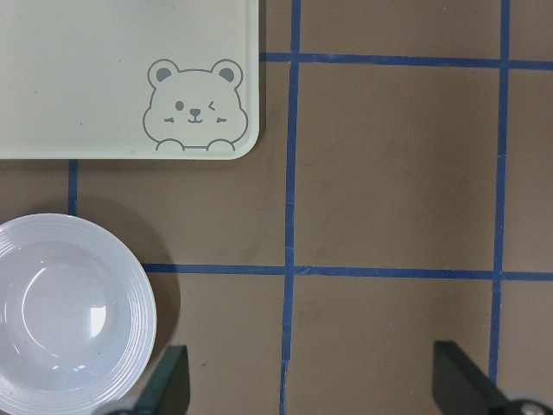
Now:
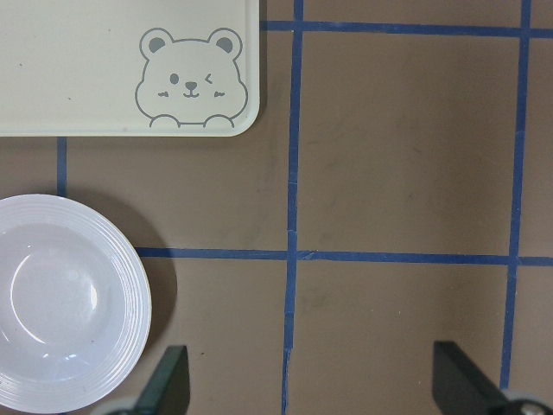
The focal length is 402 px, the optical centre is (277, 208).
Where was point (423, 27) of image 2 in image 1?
[410, 58]
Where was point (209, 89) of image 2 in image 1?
[212, 115]
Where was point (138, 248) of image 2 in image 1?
[145, 264]
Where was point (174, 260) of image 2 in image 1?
[179, 276]
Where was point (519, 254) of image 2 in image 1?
[503, 269]
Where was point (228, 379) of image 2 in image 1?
[228, 390]
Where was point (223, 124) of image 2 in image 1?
[225, 148]
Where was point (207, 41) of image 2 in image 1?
[210, 71]
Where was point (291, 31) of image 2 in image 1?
[288, 62]
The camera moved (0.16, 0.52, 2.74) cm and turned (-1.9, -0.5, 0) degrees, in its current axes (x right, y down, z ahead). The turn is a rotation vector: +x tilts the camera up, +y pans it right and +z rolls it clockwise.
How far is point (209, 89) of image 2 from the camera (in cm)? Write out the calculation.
Match in image 1: (212, 115)
Lens distortion: small
With the camera's turn undone = (212, 115) rotated by (1.9, 0.5, 0) degrees = (215, 101)
Disparity in y = 101 − 89 = 12 px
Pixels from centre = 101 − 208 = -107 px
Depth = (focal length × move down − pixels from centre × move ahead) ÷ disparity = (402 × 0.52 − (-107) × 2.74) ÷ 12 = (209.04 − (-293.18)) ÷ 12 = 502.22 ÷ 12 = 41.9 cm
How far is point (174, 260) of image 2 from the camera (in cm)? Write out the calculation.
Match in image 1: (179, 276)
Lens distortion: small
With the camera's turn undone = (179, 276) rotated by (1.9, 0.5, 0) degrees = (183, 262)
Disparity in x = 183 − 174 = 9 px, too small to triangulate
Depth by eye ≈ 42.7 cm
